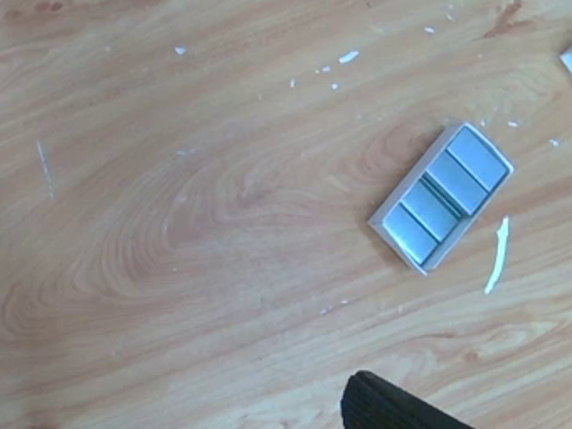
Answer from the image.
Input: How far away does pixel [106, 352] sit from the point where this was shot? Answer in a sentence.
Output: Pixel [106, 352] sits about 27.5 centimetres away.
Input: What's the spatial distance between pixel [271, 409] and pixel [379, 256]? Answer in a sentence.
Output: I'd say 7.8 centimetres.
Input: Pixel [308, 169] from pixel [401, 103], distance? Answer in a sentence.
Output: That's roughly 4.9 centimetres.
Input: What depth would a depth sensor at the camera report for pixel [379, 256]? Tell me briefly.
Output: Looks like 31.8 centimetres.
Input: Along the viewing direction, how far away is pixel [401, 103]? Tell me briefly.
Output: 32.5 centimetres from the camera.
Input: Is distance camera to pixel [308, 169] smaller than 70 centimetres? True or false?
Output: true
